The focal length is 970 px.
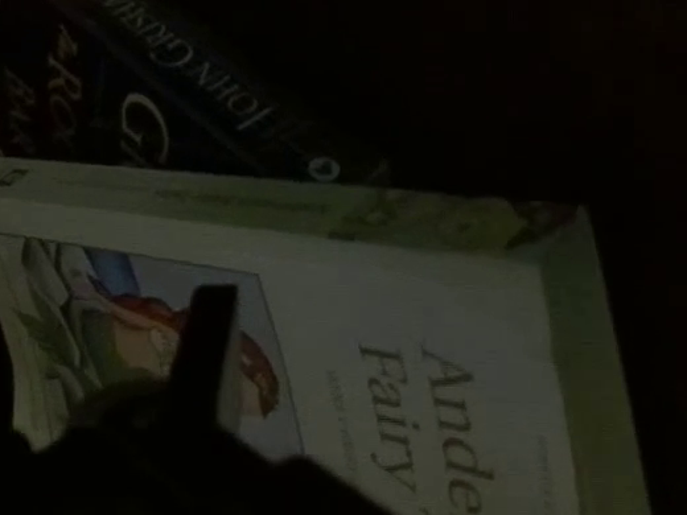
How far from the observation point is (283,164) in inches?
9.58

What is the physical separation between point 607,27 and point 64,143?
180mm

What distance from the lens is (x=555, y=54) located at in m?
0.21

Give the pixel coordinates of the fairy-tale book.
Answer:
(369, 303)

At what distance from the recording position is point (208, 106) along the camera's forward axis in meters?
0.26

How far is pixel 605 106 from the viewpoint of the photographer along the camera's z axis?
0.679ft

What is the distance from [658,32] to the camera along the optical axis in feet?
0.63

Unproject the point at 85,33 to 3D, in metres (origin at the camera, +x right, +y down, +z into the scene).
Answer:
(-0.074, -0.064, 0.273)

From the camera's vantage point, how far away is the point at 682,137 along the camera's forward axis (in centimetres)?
19.9

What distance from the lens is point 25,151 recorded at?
0.33m

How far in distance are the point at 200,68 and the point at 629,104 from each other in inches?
4.63

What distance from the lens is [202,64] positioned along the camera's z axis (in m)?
0.26

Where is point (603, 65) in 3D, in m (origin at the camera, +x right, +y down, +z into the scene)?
(0.055, -0.041, 0.203)

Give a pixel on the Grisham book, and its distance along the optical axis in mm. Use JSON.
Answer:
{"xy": [81, 25], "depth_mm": 273}

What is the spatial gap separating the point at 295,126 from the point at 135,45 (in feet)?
0.18

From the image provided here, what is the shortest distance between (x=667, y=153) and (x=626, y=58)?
22 millimetres
